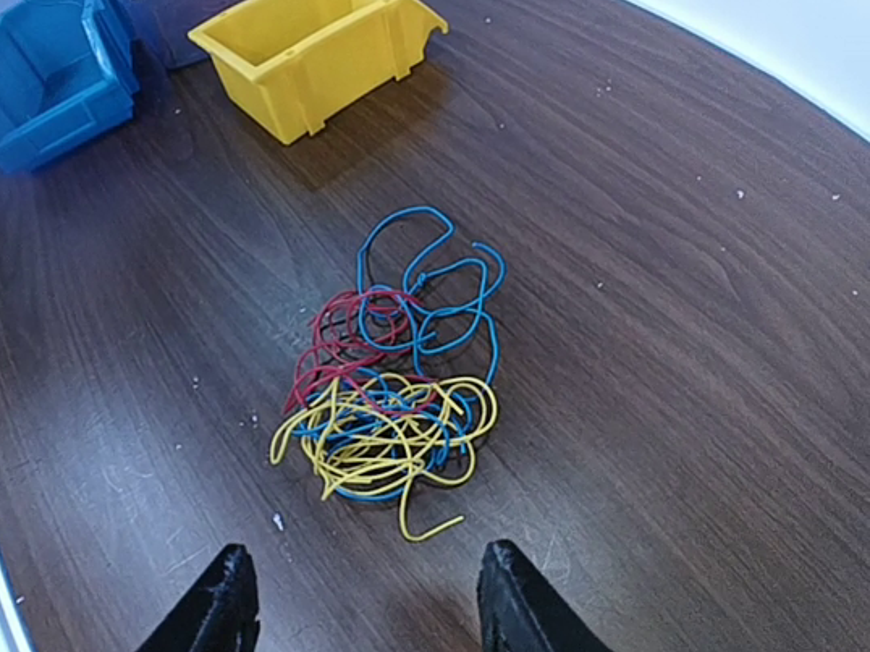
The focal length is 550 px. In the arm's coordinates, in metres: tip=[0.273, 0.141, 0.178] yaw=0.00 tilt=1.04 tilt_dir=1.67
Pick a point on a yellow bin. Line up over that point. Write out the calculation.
Yellow bin: pixel (304, 47)
Going straight down, the gripper lands at: (431, 599)
Gap right in the picture ≈ -0.053 m
Gap up in the picture ≈ 0.330 m
Picture right, in the arm's axes = (cos(yaw), sin(yaw)) = (cos(0.00), sin(0.00)) = (1.000, 0.000)
Picture up, in the arm's axes = (-sin(yaw), cos(yaw)) = (0.000, 1.000)
Move = gap right × picture right + gap up × picture up = -0.053 × (1.000, 0.000) + 0.330 × (0.000, 1.000) = (-0.053, 0.330) m
Target = tip + move = (0.273, 0.141) + (-0.053, 0.330) = (0.220, 0.471) m
Length of the move = √((-0.053)² + 0.330²) = 0.334 m
Already lined up (within 0.02 m)? 0.334 ≥ 0.02, so no
